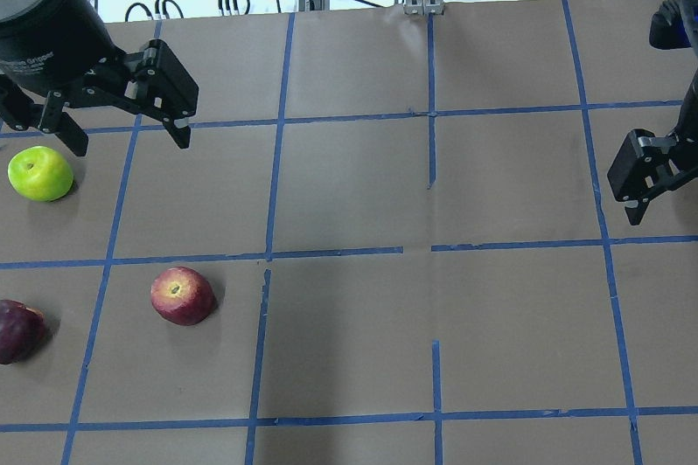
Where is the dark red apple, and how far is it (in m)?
(7, 331), 0.798 m
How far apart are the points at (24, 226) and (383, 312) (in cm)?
58.1
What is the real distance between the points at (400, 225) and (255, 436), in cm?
35.3
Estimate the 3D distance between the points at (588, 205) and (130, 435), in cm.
70.4
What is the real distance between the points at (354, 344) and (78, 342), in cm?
39.3
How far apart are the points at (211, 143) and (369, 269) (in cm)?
35.1
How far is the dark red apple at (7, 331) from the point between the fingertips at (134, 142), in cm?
43.6
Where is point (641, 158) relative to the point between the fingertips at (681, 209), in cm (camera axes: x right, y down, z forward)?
-6.9, -3.1, -9.0
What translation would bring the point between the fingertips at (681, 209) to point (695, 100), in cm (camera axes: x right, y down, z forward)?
-4.4, -6.6, -12.5
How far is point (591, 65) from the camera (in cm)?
100.3
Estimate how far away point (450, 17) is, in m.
1.060
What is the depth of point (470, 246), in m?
0.878
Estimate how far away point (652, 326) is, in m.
0.825
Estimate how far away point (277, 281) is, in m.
0.876
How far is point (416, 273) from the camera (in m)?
0.868
